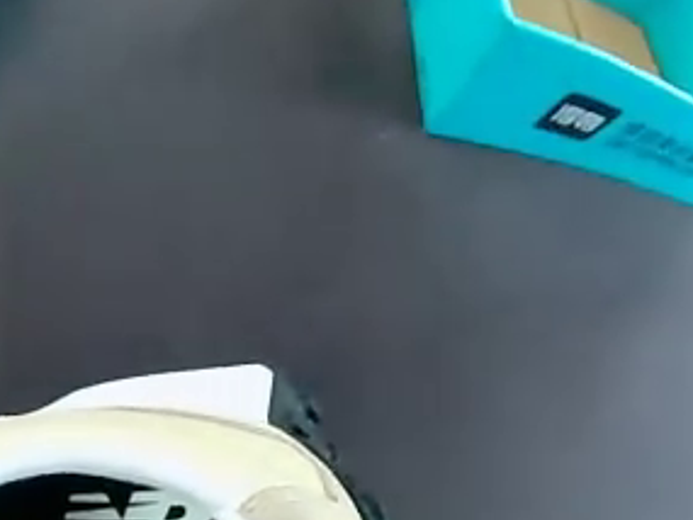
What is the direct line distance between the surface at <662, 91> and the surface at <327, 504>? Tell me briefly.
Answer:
Close to 37.8 centimetres.
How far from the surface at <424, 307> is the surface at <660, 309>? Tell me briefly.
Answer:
Somewhere around 25.6 centimetres.
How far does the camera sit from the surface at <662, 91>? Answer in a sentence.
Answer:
The surface at <662, 91> sits about 32.0 centimetres away.
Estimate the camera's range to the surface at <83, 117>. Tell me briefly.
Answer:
Roughly 33.7 centimetres.
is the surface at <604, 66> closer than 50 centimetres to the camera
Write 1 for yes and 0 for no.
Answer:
1
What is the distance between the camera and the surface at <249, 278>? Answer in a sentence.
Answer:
It's about 32.9 centimetres away.
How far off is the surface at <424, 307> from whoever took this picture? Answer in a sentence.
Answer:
The surface at <424, 307> sits about 35.5 centimetres away.
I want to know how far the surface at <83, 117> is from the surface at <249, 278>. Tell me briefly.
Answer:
Somewhere around 17.9 centimetres.
